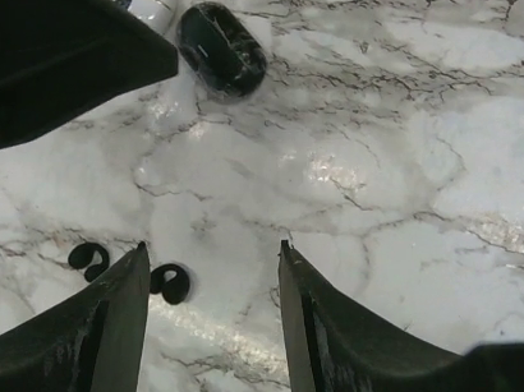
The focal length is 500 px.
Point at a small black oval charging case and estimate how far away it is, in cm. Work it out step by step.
Position in the image: (217, 46)
Edge pixels: (196, 71), (245, 29)
Size in pixels = √((245 − 196)² + (71 − 29)²) = 65 px
Real size ≈ 3.8 cm
Distance = focal length × real size / size in pixels = 500 × 3.8 / 65 = 29.2 cm
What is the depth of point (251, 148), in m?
0.302
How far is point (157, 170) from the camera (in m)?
0.320
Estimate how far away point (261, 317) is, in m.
0.286
